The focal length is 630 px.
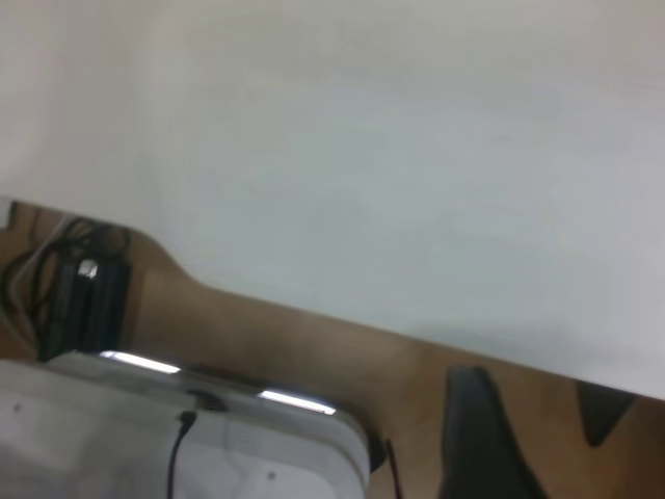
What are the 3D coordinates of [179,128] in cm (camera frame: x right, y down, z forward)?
(-9.7, -8.3, 41.6)

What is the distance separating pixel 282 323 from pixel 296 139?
976mm

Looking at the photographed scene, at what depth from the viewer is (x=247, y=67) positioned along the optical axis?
415 millimetres

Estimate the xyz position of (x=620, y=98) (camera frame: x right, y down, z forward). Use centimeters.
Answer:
(18.0, -9.6, 39.2)

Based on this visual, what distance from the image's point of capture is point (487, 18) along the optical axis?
1.322 ft

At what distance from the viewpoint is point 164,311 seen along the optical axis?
137.9cm

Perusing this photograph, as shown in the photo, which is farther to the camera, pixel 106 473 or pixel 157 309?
pixel 157 309

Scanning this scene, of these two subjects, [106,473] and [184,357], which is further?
[184,357]

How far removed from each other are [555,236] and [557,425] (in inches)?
39.43

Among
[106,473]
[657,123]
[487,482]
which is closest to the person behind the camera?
[487,482]

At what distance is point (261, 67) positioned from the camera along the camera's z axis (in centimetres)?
41.4

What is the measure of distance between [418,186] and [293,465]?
0.429 metres

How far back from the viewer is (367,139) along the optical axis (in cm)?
40.5

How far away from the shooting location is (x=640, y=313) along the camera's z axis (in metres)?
0.382

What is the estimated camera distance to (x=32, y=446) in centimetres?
74.9

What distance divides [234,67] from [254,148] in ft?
0.182

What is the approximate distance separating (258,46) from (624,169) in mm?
243

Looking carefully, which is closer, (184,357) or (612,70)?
(612,70)

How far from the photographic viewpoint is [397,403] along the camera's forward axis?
132.7 centimetres

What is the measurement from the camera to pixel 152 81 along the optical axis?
42.0 cm

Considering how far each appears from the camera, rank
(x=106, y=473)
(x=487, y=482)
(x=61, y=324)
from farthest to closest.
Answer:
(x=61, y=324)
(x=106, y=473)
(x=487, y=482)

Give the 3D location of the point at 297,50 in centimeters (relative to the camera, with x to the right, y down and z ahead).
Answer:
(-1.9, -13.3, 41.3)

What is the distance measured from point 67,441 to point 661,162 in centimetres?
67.7
